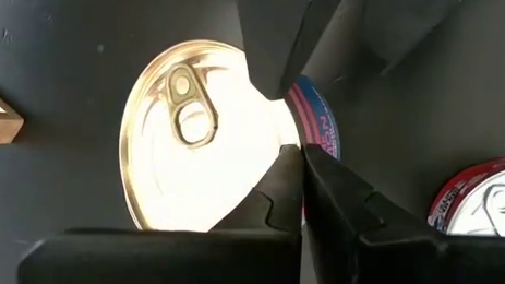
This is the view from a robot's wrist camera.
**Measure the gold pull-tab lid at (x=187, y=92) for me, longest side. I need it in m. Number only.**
0.027

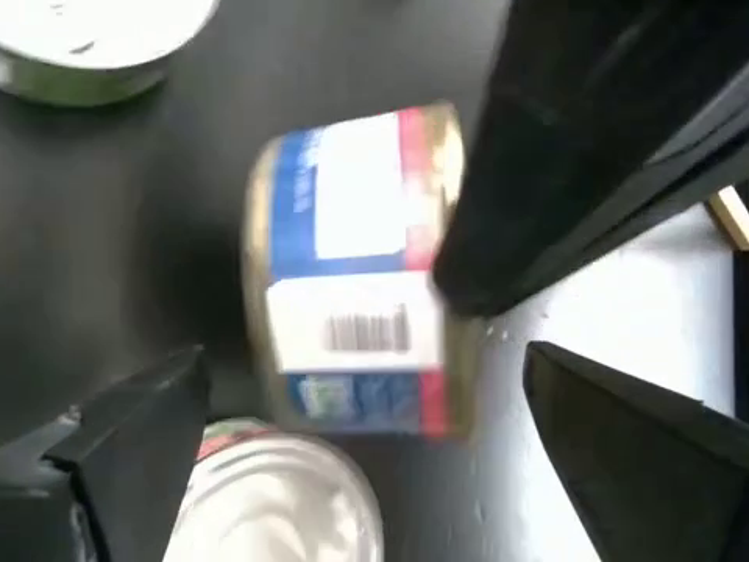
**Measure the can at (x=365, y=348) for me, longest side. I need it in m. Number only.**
0.069

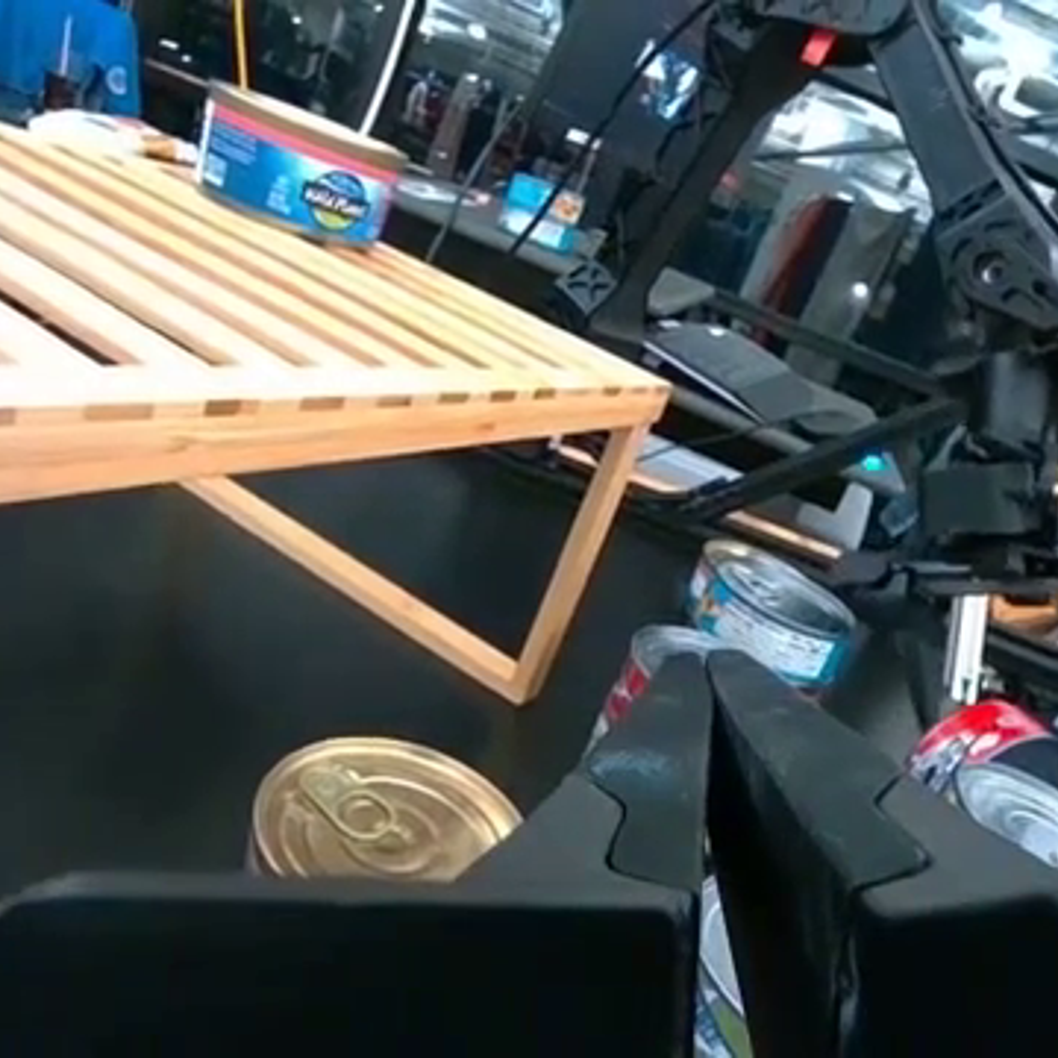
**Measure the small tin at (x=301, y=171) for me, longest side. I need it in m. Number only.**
0.066

